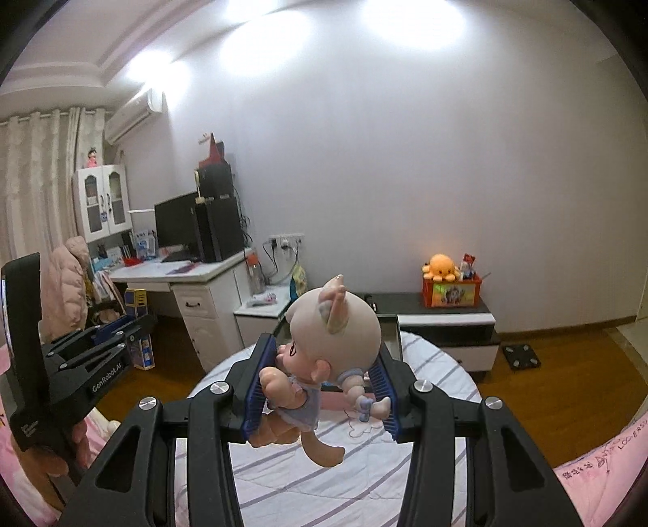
nearer the camera? the point at (138, 279) or the point at (109, 330) The point at (109, 330).
Tell me the distance between the camera and the point at (500, 211). 1162 millimeters.
What is the distance between the camera and the point at (446, 160)? 1162 millimeters.
I want to know how far the point at (138, 279) is from the point at (405, 182). 1784 millimeters.
